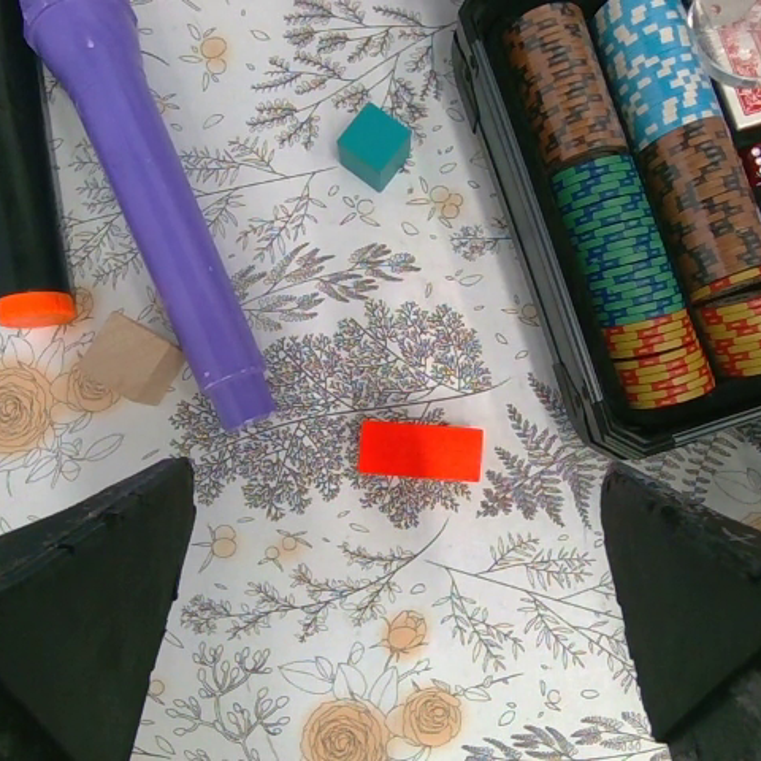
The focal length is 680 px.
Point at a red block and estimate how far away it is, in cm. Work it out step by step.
Pixel: (409, 451)
Endpoints: (361, 446), (481, 456)
Span in the image = sqrt((481 - 361)**2 + (456 - 446)**2) = 120 px
Actual span ~ 5.4 cm
Depth = focal length * actual span / span in the image = 680 * 5.4 / 120 = 30.6 cm
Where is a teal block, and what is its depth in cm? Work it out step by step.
Pixel: (376, 138)
Endpoints: (354, 174), (395, 119)
Span in the image = sqrt((395 - 354)**2 + (174 - 119)**2) = 69 px
Actual span ~ 3.1 cm
Depth = focal length * actual span / span in the image = 680 * 3.1 / 69 = 30.6 cm
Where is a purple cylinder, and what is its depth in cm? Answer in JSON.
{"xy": [78, 30], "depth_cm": 29.6}
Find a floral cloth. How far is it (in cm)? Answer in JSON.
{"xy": [395, 619], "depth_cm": 31.4}
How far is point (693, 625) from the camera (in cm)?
10.0
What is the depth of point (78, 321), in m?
0.326
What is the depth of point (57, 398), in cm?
32.2
